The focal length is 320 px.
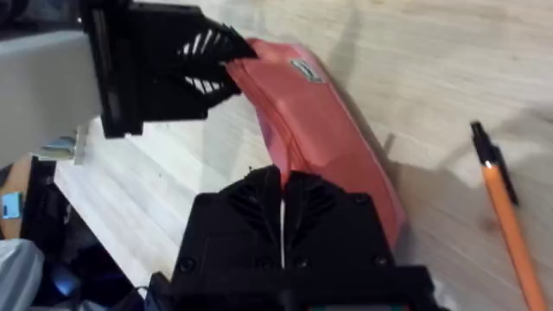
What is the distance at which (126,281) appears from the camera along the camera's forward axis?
109.7 cm

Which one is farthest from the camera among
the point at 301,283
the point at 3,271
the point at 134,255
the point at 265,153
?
the point at 3,271

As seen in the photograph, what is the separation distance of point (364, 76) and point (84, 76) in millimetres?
226

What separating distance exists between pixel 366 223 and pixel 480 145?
15.5 centimetres

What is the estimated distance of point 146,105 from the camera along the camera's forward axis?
246 mm

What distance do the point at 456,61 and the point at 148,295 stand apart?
516mm

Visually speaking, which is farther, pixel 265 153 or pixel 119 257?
pixel 119 257

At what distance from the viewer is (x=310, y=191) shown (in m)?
0.16

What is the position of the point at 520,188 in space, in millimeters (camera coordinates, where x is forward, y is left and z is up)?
(226, -172, -27)

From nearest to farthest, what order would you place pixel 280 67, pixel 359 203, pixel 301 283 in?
pixel 301 283, pixel 359 203, pixel 280 67

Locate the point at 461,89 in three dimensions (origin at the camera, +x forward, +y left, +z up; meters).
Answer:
(0.248, -0.142, 0.048)

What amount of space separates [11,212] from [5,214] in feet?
0.23

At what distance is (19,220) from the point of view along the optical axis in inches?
44.47

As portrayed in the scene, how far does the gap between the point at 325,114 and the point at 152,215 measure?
37.3 centimetres

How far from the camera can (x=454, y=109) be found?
0.25 m

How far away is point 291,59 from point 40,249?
53.15 inches

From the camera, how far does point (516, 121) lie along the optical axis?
0.747 ft

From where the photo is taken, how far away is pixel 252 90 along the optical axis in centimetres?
25.1

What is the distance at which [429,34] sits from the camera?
0.26 metres

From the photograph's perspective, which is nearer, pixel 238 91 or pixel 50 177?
pixel 238 91

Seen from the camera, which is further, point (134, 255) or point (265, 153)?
point (134, 255)

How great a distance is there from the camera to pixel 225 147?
40.7 centimetres

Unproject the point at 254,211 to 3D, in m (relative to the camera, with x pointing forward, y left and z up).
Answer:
(0.144, 0.012, -0.028)
